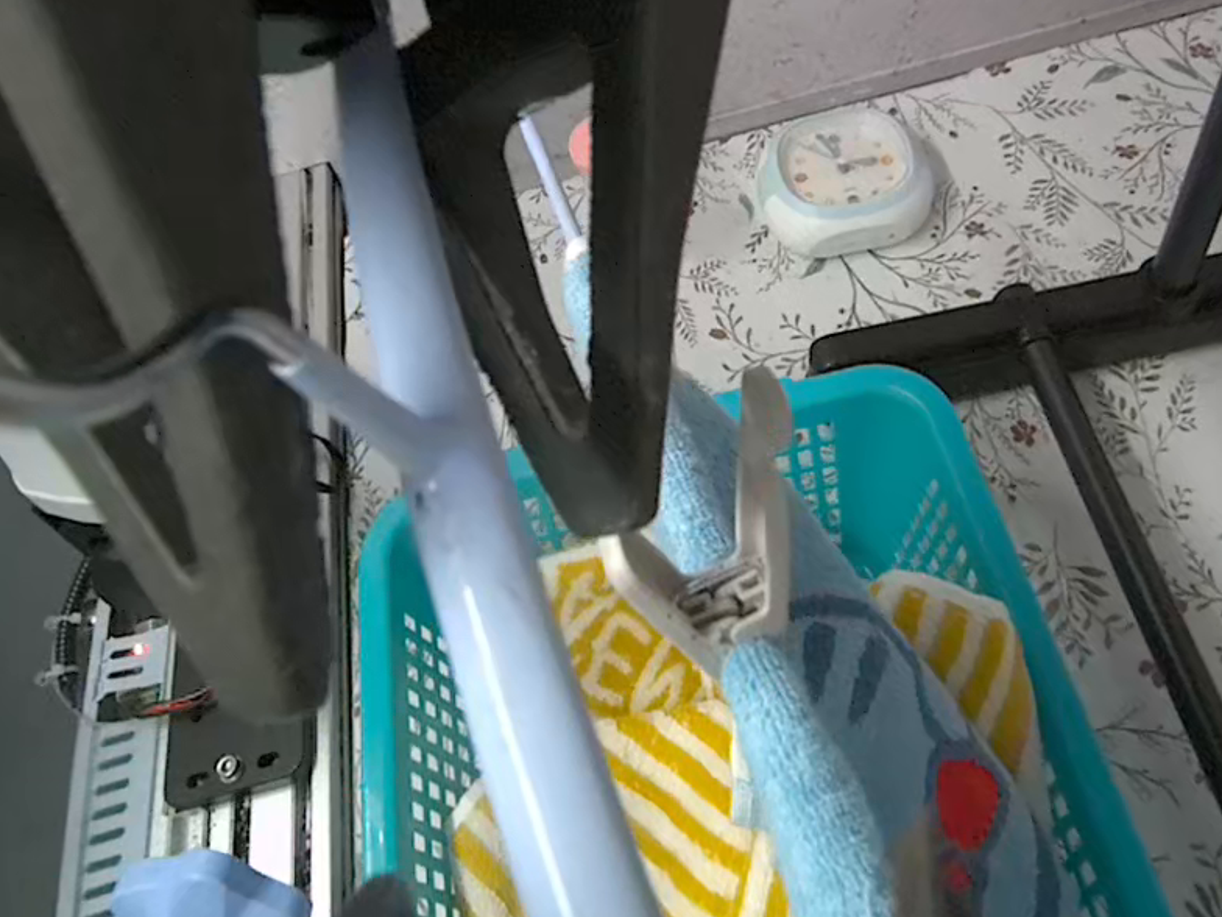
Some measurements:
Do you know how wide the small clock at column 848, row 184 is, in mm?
117 mm.
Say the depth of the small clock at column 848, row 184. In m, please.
0.651 m.
